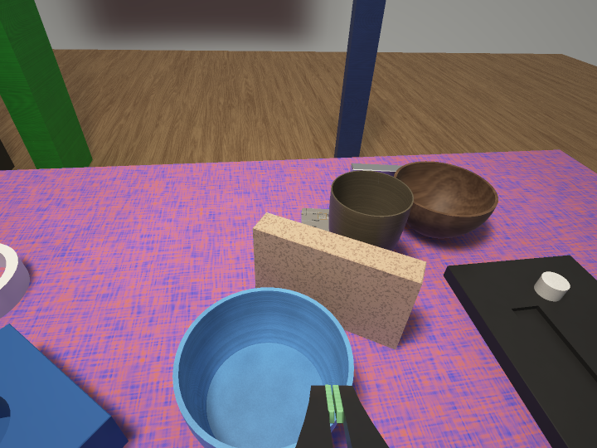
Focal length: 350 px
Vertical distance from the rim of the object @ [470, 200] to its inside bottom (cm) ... 5
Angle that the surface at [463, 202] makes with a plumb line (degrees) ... 34
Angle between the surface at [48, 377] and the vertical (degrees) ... 90
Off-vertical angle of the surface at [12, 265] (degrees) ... 89
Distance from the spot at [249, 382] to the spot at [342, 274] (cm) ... 11
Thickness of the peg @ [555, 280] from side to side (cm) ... 2
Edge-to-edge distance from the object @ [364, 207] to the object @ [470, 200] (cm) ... 4
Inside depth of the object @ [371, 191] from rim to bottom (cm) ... 9
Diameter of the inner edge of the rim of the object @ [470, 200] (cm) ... 10
